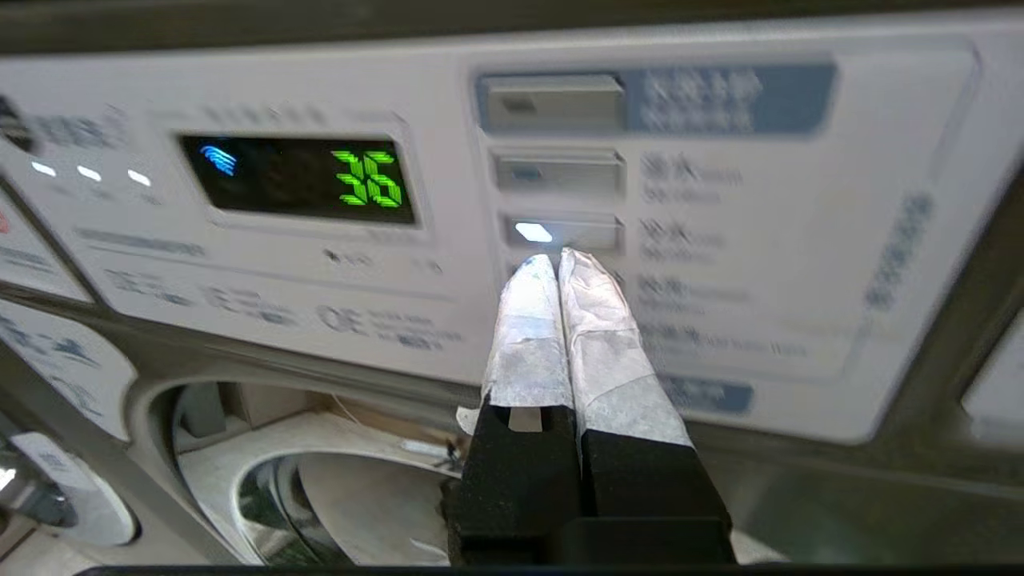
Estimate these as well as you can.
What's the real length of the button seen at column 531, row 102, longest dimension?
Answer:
3.0 centimeters
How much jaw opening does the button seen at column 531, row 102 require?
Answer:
1.1 centimeters
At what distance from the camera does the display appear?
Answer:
14.3 centimeters
